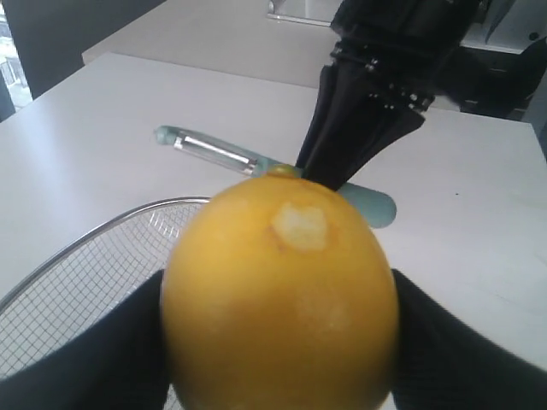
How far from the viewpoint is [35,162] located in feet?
1.837

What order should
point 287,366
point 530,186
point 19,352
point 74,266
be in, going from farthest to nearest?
point 530,186
point 74,266
point 19,352
point 287,366

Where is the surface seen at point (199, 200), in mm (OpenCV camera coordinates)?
(-70, 14, 403)

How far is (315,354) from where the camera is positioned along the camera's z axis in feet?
0.266

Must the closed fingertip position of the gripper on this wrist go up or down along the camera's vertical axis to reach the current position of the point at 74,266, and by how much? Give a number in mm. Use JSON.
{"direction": "down", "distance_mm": 35}

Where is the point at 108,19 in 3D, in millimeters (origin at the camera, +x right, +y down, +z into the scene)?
(-444, -453, 1154)

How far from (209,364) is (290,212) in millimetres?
34

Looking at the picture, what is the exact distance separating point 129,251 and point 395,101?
28.8 centimetres

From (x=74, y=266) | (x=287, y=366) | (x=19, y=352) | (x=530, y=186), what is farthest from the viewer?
(x=530, y=186)

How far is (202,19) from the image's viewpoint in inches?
42.66

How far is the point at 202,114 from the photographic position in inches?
26.50

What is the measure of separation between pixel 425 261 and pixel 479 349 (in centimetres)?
38.5

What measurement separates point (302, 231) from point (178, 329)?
33 mm

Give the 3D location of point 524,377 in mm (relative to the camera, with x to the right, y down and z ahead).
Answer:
(40, 30, 67)

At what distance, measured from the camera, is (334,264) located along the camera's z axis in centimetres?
8.7

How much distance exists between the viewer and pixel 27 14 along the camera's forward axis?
3.357ft

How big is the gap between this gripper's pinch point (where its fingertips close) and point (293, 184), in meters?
0.038

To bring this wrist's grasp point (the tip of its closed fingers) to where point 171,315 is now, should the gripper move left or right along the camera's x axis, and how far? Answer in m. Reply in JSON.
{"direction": "left", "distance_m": 0.023}

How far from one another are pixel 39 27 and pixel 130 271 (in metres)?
0.935

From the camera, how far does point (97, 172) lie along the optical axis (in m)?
0.547

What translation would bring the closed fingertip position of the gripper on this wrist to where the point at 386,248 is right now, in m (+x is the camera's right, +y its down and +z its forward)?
(0.121, 0.036, 0.332)

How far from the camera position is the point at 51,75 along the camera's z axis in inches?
44.56

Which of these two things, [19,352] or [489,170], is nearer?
[19,352]

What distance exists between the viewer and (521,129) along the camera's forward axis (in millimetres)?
646

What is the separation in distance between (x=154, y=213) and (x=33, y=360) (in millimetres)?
151

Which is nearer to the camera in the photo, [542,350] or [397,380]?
[397,380]

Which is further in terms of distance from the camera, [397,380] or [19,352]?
[19,352]
